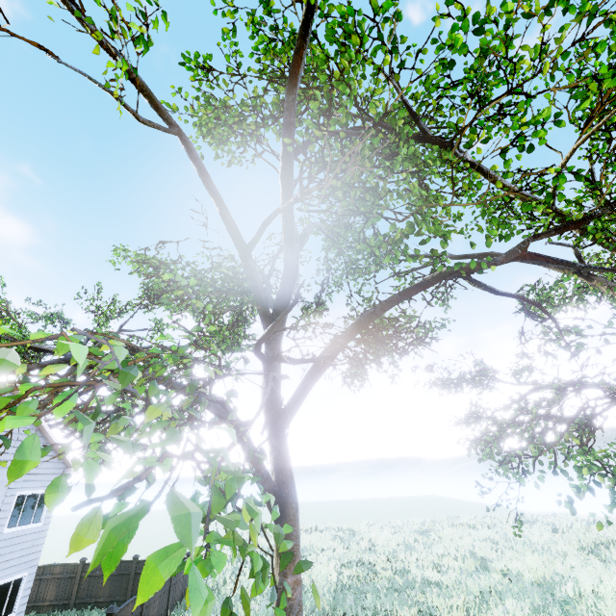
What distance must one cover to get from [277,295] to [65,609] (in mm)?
20177

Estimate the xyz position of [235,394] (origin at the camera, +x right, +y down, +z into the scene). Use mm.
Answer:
(-608, 721, 2578)

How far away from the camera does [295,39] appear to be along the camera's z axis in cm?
643

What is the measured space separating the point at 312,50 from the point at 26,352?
35053mm

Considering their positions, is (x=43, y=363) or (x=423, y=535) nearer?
(x=43, y=363)

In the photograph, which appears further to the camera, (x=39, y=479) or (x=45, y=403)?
(x=39, y=479)

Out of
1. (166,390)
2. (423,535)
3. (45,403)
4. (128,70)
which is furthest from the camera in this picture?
(423,535)

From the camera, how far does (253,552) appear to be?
1572 mm

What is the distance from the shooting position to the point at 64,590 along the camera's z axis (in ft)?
50.4

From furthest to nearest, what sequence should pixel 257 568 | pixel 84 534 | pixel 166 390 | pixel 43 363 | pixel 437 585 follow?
pixel 437 585 > pixel 43 363 > pixel 166 390 > pixel 257 568 > pixel 84 534

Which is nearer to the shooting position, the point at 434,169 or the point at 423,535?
the point at 434,169

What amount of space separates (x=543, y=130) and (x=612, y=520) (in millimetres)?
38733

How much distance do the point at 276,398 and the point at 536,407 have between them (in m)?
6.34

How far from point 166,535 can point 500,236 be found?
46.5 meters

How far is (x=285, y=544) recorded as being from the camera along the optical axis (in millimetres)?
2346

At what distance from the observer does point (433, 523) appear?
31.1 meters

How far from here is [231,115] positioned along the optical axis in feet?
22.2

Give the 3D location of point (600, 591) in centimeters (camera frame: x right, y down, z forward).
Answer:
(1335, 1296, 1408)

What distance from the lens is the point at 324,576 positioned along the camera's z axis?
1720cm

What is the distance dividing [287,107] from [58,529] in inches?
2539

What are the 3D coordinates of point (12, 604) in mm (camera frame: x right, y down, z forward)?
(-11860, 11938, 12383)

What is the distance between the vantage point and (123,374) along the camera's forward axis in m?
1.50

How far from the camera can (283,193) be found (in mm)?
6832
